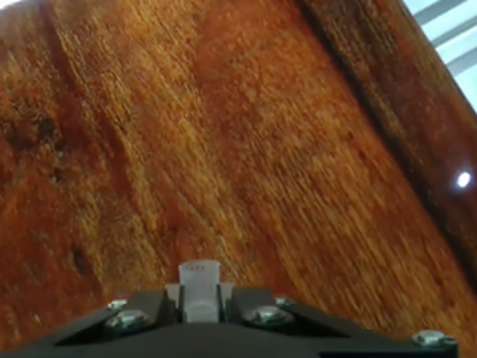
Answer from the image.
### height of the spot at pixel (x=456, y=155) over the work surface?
0.0 cm

